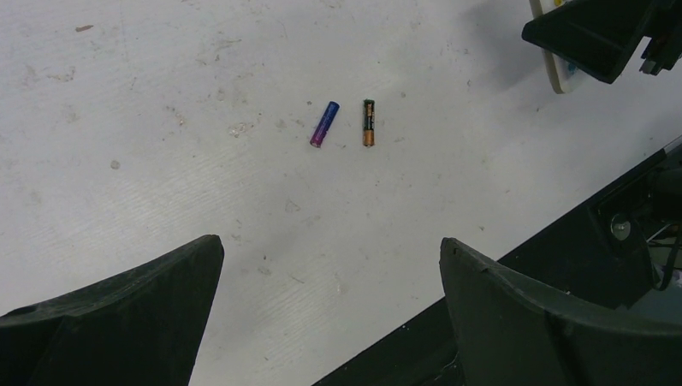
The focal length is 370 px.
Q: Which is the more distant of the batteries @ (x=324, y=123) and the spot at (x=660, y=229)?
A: The spot at (x=660, y=229)
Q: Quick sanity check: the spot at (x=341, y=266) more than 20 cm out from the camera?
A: Yes
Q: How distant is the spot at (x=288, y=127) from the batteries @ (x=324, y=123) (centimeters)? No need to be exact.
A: 3 cm
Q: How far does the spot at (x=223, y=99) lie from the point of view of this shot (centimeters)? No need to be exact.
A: 32 cm
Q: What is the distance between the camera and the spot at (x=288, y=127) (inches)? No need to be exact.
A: 13 in
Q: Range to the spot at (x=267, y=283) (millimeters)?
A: 314 mm
